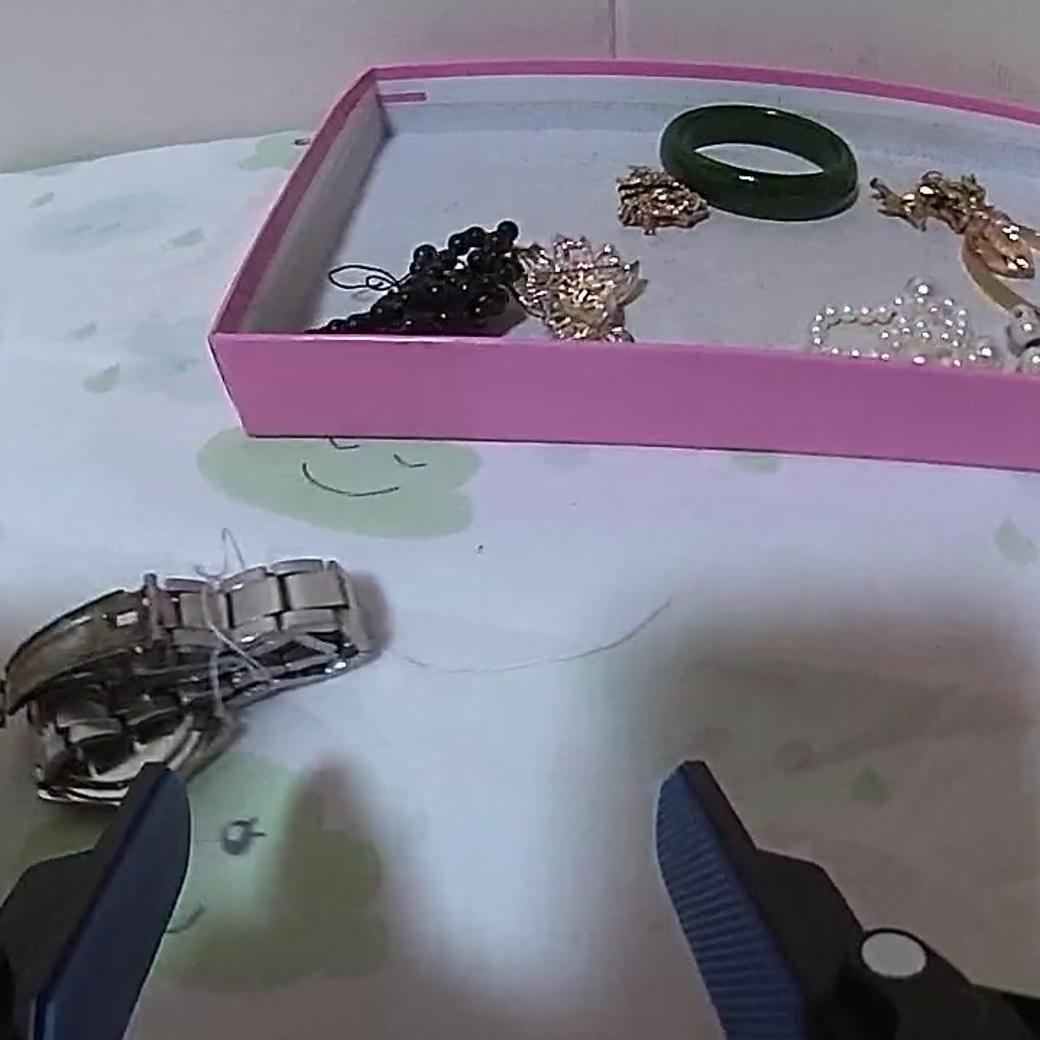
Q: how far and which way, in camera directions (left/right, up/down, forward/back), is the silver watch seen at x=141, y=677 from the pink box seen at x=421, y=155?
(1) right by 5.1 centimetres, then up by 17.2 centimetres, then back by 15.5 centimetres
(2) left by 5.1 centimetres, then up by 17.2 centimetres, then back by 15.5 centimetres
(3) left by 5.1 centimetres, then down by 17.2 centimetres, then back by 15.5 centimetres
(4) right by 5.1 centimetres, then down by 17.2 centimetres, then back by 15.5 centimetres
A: (3)
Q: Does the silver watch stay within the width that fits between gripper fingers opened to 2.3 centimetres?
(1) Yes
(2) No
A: (2)
